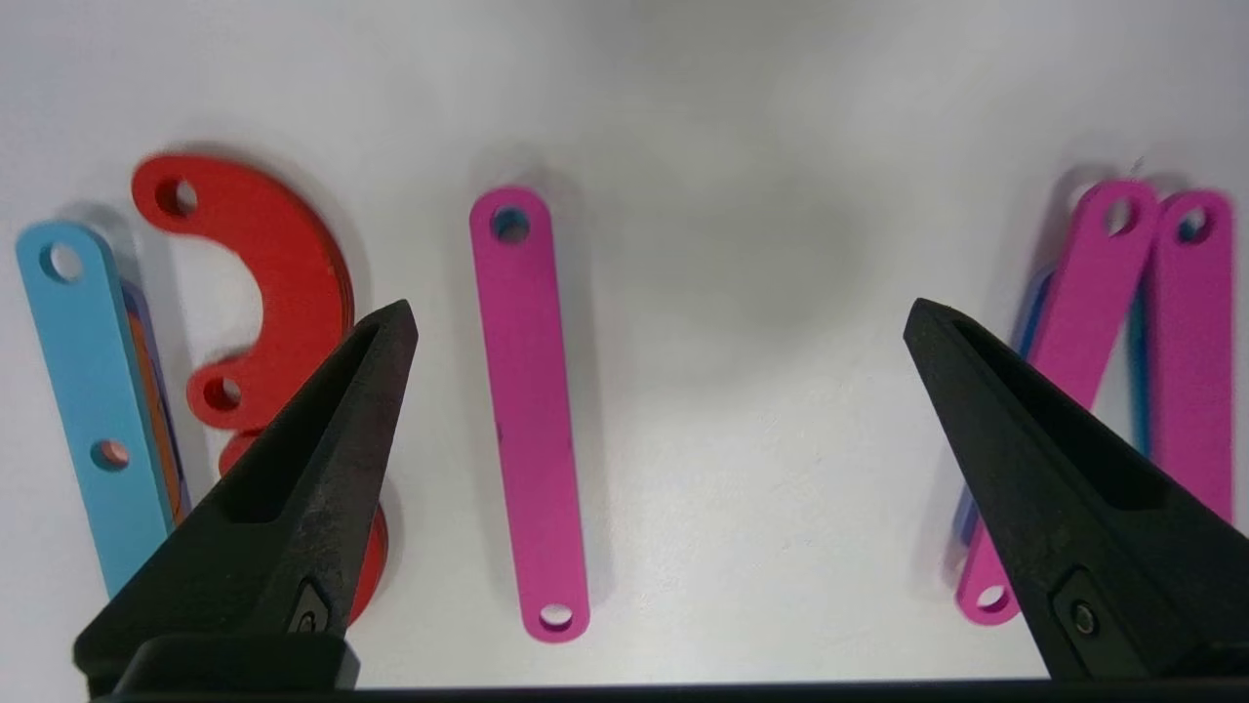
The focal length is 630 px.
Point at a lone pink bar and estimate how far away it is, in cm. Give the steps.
Location: (531, 409)
Edge pixels: (494, 418), (570, 410)
Size in the image = sqrt((570 - 494)**2 + (418 - 410)**2) = 76 px
Real size ~ 2.0 cm
Distance = focal length * real size / size in the image = 630 * 2.0 / 76 = 16.6 cm
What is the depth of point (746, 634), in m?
0.20
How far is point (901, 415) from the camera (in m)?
0.18
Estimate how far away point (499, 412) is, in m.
0.16
